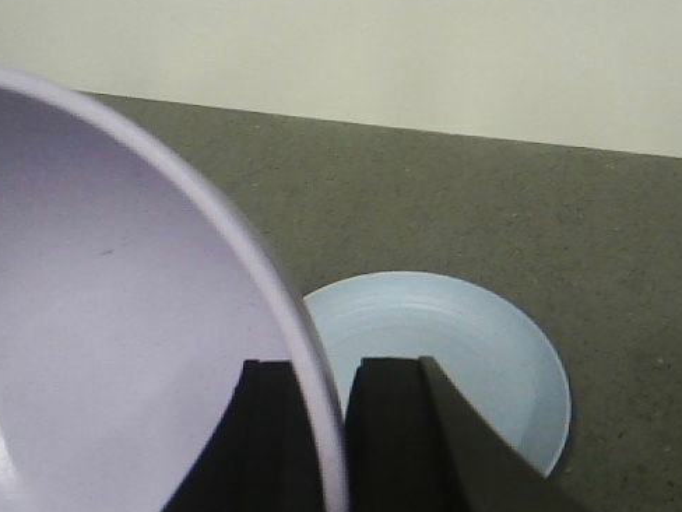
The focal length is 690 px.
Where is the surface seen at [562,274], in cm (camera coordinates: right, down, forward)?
(19.1, 1.6, 60.0)

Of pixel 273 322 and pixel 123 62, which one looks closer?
pixel 273 322

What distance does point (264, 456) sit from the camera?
88 millimetres

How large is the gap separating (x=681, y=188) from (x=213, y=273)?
2.153ft

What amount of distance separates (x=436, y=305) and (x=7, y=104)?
44.2 centimetres

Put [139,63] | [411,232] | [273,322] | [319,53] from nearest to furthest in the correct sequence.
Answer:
[273,322] < [411,232] < [319,53] < [139,63]

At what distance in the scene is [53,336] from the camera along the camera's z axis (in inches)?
6.36

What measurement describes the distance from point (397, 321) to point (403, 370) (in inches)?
16.80

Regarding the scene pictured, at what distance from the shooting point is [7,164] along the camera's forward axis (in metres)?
0.139

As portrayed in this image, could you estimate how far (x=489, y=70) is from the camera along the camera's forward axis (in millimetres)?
744

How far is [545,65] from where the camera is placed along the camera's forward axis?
2.358 feet

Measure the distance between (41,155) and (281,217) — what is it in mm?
556

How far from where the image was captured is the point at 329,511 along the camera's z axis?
0.084 meters

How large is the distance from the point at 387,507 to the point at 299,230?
597 mm

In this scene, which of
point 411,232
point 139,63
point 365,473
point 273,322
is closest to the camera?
point 365,473

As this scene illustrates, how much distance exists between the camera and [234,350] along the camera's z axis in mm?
148

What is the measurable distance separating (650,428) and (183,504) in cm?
46.4

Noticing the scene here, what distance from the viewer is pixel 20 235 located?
0.152 meters

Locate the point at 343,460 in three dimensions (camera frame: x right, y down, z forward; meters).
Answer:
(0.000, 0.026, 0.090)

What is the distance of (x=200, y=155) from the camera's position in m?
0.796

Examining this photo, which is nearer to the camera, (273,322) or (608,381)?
(273,322)

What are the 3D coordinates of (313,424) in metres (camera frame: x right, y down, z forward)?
(-0.004, 0.022, 0.093)
